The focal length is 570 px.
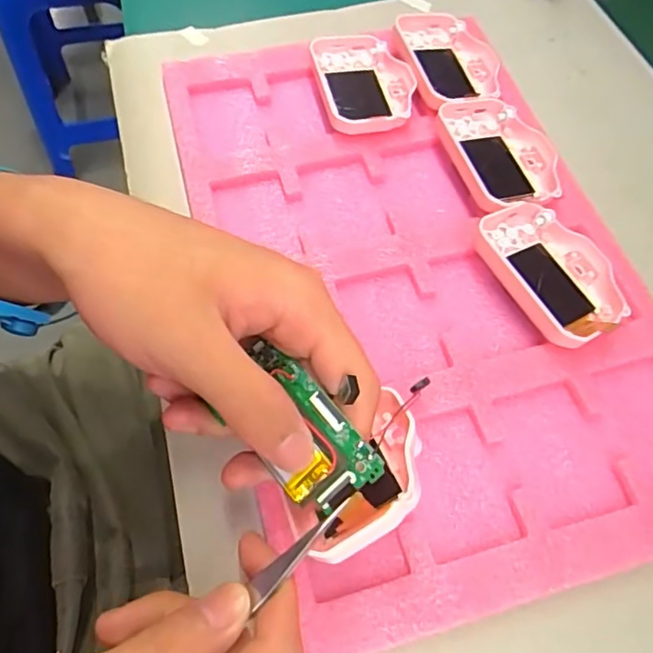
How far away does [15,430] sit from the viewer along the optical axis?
1.240 ft

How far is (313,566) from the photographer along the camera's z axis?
246mm

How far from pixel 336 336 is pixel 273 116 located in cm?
22.3

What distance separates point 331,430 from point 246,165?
0.200 metres

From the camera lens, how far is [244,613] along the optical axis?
0.650 feet

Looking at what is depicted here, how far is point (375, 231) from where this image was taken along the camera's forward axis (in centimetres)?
33.0

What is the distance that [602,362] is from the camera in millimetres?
292

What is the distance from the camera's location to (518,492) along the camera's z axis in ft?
0.850

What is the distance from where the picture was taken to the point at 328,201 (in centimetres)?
34.7

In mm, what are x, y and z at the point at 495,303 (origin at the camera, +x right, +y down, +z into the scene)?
(94, -13, 316)

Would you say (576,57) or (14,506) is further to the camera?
(576,57)

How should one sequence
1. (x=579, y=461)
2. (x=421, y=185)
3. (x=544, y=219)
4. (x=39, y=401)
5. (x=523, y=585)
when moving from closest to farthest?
(x=523, y=585)
(x=579, y=461)
(x=544, y=219)
(x=421, y=185)
(x=39, y=401)

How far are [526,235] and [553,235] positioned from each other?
0.048 ft

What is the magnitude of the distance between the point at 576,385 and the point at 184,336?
20.2 cm

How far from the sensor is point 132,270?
7.67 inches

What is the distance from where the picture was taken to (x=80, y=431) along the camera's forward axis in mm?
398

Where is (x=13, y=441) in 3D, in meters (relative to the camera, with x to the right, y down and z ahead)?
(-0.208, 0.077, 0.379)

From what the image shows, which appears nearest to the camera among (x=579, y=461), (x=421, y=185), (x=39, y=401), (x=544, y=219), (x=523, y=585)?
(x=523, y=585)

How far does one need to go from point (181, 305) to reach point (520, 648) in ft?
0.652

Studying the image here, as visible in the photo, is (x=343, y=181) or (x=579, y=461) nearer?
(x=579, y=461)

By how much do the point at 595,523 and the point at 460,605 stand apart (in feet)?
0.235

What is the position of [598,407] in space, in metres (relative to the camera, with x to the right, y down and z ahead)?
(0.135, 0.040, 0.284)

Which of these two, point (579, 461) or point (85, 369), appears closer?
point (579, 461)
